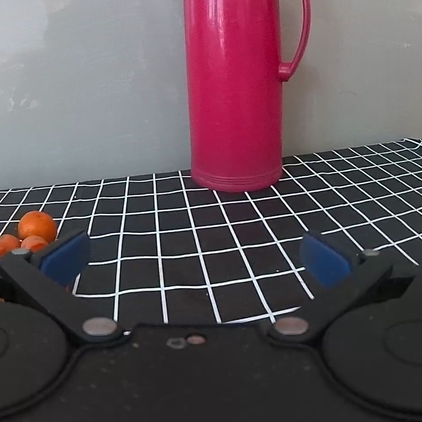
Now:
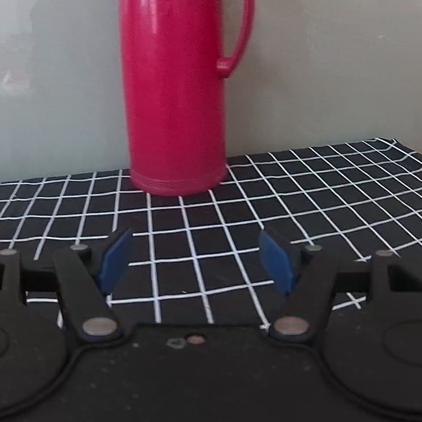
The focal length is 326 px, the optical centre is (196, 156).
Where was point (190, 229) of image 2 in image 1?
[264, 219]
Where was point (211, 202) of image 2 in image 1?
[277, 196]
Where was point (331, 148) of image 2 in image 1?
[368, 148]
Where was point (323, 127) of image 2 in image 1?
[359, 129]
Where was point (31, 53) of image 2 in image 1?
[87, 58]
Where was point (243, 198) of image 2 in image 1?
[304, 191]
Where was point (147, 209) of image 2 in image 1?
[218, 203]
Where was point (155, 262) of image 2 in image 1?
[242, 249]
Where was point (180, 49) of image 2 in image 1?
[246, 54]
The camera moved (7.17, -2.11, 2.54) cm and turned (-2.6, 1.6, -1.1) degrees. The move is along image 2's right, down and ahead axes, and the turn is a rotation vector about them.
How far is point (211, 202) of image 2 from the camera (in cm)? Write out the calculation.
Same point in image 1: (277, 196)
Lens distortion: small
Corrected for the turn = (277, 196) rotated by (2.6, -1.6, 1.1) degrees = (266, 182)
Parallax in x = 266 - 211 = 55 px
Pixels from centre = 266 - 196 = 70 px
Depth = (focal length * move right - pixels from centre * move ahead) / parallax = (326 * 7.17 - 70 * 2.54) / 55 = (2337.42 - 177.8) / 55 = 2159.62 / 55 = 39.3 cm
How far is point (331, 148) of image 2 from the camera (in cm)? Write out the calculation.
Same point in image 1: (368, 148)
Lens distortion: too large to triangulate
Depth by eye ≈ 53.7 cm
